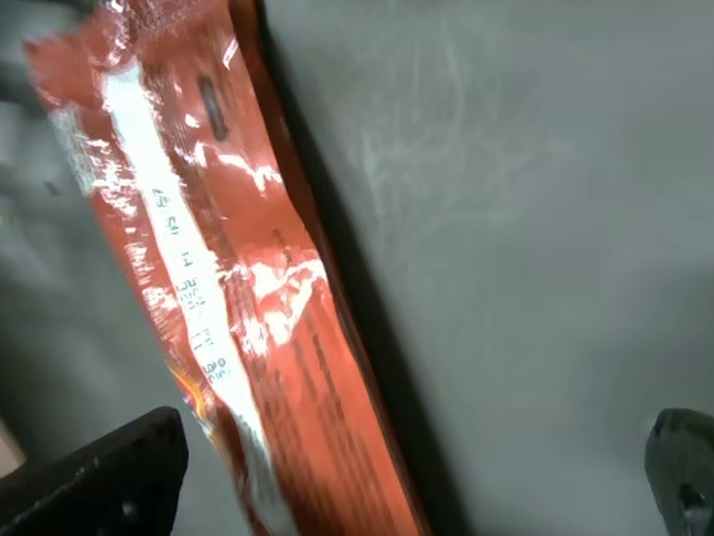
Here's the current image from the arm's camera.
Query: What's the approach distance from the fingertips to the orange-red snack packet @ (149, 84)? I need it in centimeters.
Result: The orange-red snack packet @ (149, 84): 3.6 centimeters.
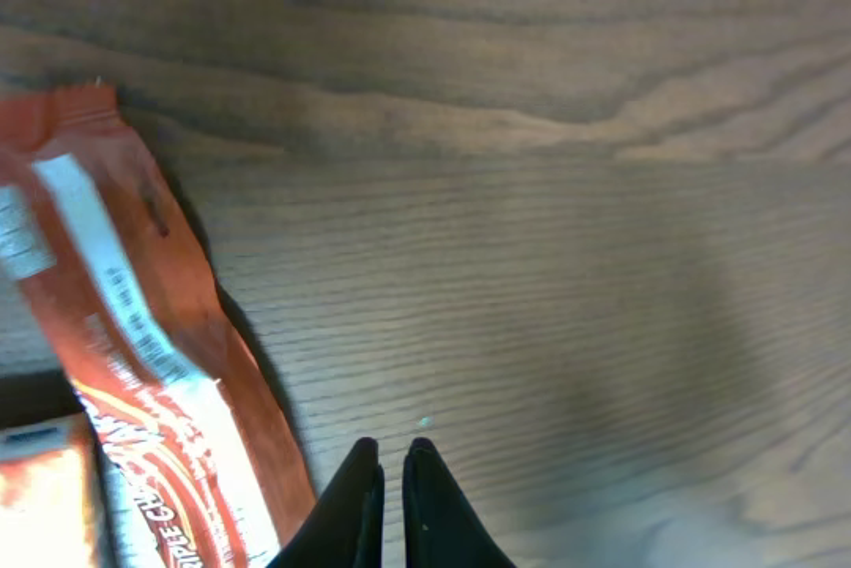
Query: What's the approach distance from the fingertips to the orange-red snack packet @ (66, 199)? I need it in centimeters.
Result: The orange-red snack packet @ (66, 199): 5.6 centimeters.
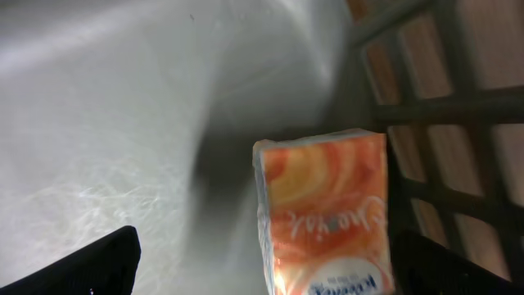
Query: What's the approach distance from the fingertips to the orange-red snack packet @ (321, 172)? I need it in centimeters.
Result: The orange-red snack packet @ (321, 172): 1.8 centimeters.
